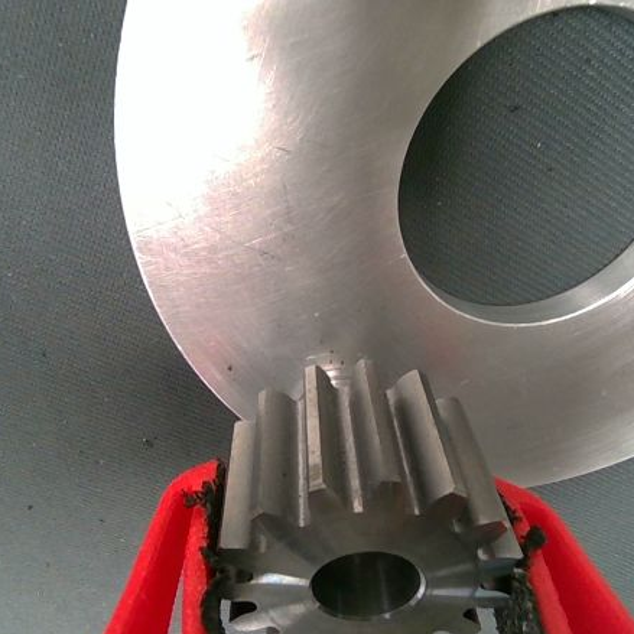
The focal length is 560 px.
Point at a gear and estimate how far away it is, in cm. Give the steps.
Location: (368, 540)
Endpoints: (221, 535), (496, 490)
Span in pixels = √((496 - 221)² + (535 - 490)²) = 279 px
Real span ≈ 3.7 cm
Depth = focal length × real span / span in pixels = 560 × 3.7 / 279 = 7.4 cm
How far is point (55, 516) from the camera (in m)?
0.131
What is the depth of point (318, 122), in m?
0.083
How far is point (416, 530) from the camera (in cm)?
7.2
